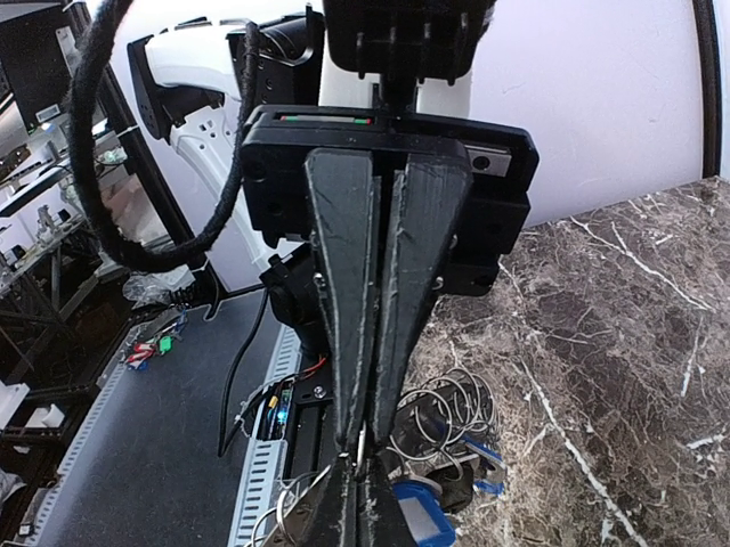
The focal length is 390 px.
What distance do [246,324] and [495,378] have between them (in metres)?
0.40

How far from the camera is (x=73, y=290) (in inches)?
120.17

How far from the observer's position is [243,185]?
5.07 inches

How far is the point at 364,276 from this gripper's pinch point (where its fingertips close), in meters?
0.05

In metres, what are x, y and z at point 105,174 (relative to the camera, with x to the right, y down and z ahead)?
(-0.522, -0.209, 0.690)

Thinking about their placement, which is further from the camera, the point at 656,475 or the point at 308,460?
the point at 308,460

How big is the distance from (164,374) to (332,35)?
2.035 ft

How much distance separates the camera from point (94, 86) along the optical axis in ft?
0.21

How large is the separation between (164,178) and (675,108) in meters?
0.93

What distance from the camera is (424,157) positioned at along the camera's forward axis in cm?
10.8

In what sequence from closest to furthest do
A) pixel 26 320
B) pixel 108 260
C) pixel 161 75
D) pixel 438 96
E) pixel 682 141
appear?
pixel 438 96 < pixel 161 75 < pixel 682 141 < pixel 108 260 < pixel 26 320

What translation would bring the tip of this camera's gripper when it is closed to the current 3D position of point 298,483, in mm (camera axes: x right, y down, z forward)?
(-55, 152, 249)

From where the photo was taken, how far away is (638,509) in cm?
20.8

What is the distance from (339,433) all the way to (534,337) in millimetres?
373

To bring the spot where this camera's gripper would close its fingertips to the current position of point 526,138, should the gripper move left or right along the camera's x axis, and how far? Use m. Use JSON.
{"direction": "right", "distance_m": 0.059}

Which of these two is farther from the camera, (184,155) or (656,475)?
(184,155)

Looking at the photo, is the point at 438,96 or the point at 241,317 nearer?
the point at 438,96

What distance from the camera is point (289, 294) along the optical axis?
0.41 meters

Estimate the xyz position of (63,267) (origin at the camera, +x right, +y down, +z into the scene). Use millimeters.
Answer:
(-2790, -70, 3042)

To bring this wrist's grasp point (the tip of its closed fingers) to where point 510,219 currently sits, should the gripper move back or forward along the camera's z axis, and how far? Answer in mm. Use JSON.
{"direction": "forward", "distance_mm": 39}

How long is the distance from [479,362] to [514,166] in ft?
1.04

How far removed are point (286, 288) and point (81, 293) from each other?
11.990ft

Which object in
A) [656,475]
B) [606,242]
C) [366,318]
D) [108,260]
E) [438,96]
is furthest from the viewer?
[108,260]

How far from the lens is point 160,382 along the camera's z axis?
0.56 m

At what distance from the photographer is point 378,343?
0.09 m

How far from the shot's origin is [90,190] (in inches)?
3.11

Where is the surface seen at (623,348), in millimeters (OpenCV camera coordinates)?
(281, 77, 336)
